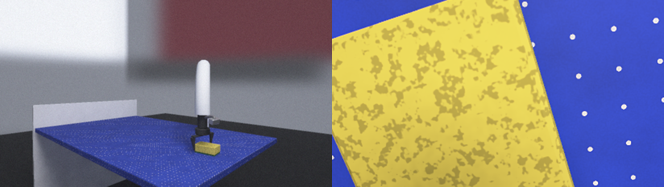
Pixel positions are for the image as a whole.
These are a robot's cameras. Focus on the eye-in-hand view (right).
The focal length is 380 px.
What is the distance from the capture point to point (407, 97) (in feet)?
0.373

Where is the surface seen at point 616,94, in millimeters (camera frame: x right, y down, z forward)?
(46, 0, 150)

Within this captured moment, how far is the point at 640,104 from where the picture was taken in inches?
5.91

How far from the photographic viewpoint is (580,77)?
14.9 cm

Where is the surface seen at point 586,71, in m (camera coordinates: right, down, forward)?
(0.034, -0.009, 0.148)

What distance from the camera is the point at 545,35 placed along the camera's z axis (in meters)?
0.146

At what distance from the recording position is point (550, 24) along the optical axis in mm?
145

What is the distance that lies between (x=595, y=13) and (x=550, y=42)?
0.065 feet

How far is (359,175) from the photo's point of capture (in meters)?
0.121

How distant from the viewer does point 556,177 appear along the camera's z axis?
0.117 metres

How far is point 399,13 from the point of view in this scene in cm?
14.7

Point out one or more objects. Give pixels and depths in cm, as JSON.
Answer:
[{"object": "sponge", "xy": [448, 123], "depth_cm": 11.5}]
